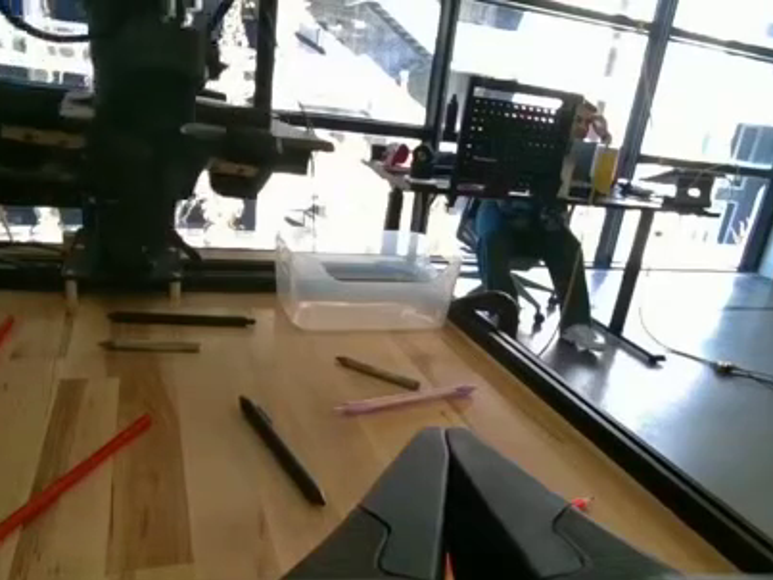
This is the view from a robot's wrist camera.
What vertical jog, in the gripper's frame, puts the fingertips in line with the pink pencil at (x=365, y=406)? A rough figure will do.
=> down: 7in
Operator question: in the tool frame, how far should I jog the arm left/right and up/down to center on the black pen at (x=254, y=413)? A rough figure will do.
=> left: 5in, down: 6in
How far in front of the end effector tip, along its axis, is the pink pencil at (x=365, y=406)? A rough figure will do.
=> approximately 15in
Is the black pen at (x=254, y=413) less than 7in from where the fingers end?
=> no
